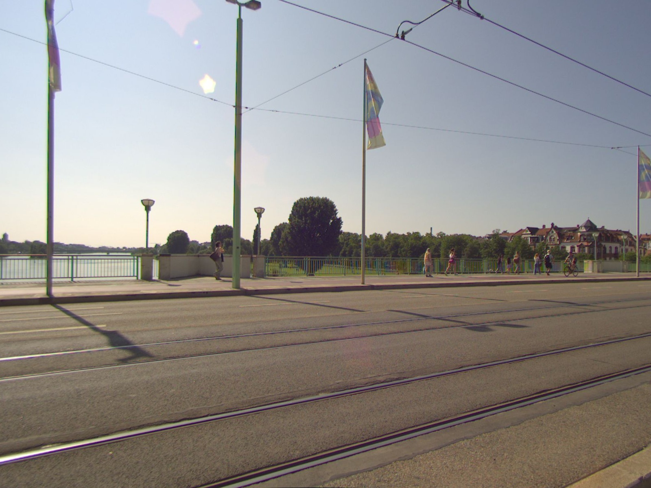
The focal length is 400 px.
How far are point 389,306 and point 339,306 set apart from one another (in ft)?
4.45

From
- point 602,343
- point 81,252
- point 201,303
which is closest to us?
point 602,343

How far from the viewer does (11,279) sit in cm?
1496

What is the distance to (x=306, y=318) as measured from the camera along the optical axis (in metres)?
7.98

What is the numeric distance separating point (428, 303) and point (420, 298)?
2.23m

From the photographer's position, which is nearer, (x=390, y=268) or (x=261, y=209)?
(x=261, y=209)

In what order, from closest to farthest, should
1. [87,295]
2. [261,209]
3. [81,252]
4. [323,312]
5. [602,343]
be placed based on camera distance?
[602,343], [323,312], [87,295], [81,252], [261,209]

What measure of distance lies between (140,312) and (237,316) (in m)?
2.47

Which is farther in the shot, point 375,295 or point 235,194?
point 235,194

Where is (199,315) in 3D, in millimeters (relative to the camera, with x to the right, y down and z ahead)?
(-2847, 1541, 8938)

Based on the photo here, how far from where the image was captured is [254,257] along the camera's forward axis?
20291mm

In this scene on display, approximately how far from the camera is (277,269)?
21.2m

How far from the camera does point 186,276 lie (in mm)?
17974

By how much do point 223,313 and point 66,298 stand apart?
20.0 ft

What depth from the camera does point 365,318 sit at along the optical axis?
8068mm

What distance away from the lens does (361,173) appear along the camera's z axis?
18.3m

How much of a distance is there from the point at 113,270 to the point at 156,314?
9.81 meters

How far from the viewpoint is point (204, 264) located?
67.5ft

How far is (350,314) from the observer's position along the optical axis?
28.3 feet

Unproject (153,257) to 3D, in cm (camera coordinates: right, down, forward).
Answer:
(-792, 59, 1822)

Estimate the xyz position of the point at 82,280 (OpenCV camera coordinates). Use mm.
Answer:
(-9562, 1372, 15493)

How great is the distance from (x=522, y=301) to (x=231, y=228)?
33.0 feet

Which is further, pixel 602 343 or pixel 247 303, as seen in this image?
pixel 247 303
